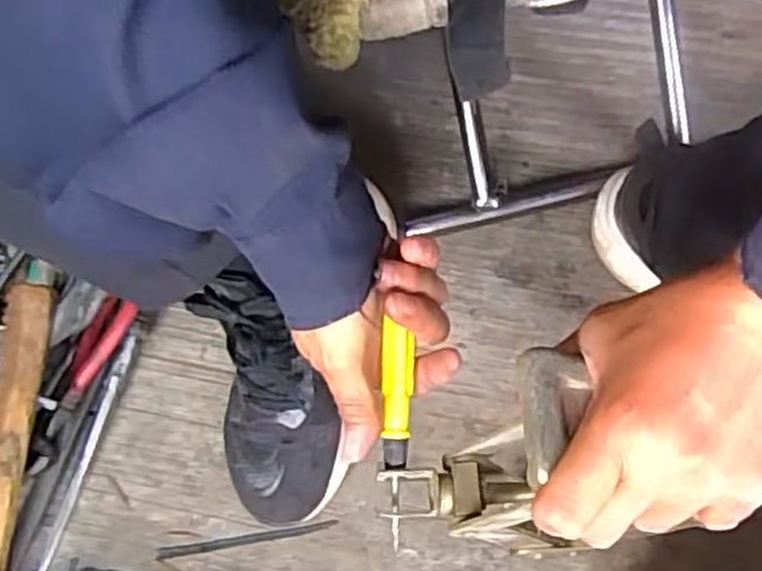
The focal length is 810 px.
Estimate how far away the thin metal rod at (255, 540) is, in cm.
60.5
